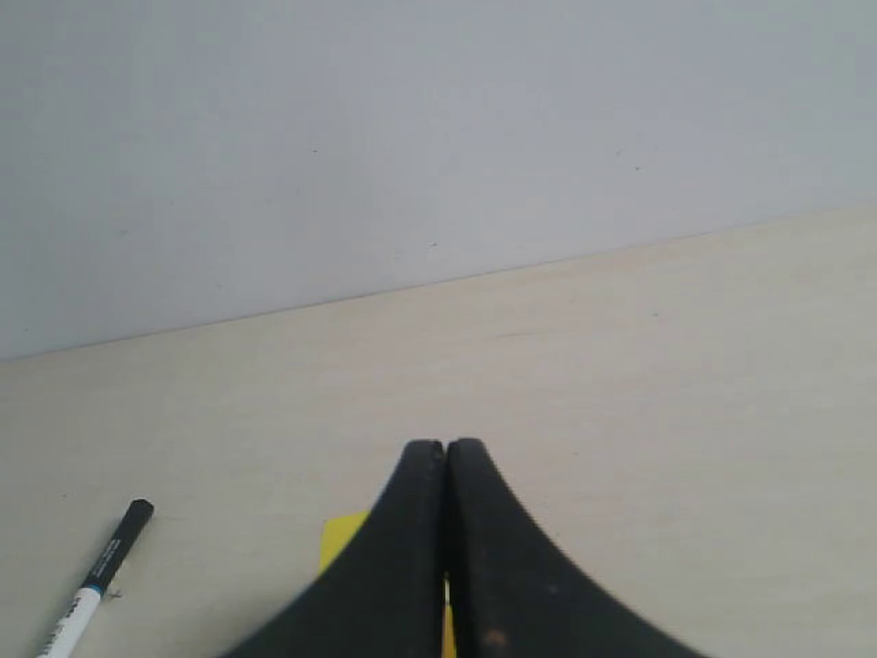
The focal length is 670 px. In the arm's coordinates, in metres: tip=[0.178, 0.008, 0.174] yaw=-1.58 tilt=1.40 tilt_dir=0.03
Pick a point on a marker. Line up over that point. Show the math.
Marker: at (96, 580)
Spot straight below the gripper: below the picture
Offset right in the picture: about -0.245 m
Offset up in the picture: about 0.173 m
Picture right, in the arm's axes = (cos(yaw), sin(yaw)) = (cos(-1.58), sin(-1.58)) = (-0.009, -1.000)
Picture up, in the arm's axes = (-sin(yaw), cos(yaw)) = (1.000, -0.009)
Move = offset right * picture right + offset up * picture up = -0.245 * (-0.009, -1.000) + 0.173 * (1.000, -0.009) = (0.175, 0.243) m
New position = tip + move = (0.178, 0.008) + (0.175, 0.243) = (0.353, 0.251) m
Length of the move = sqrt(0.175^2 + 0.243^2) = 0.299 m
Lined up already (within 0.02 m)? 0.299 >= 0.02, so no
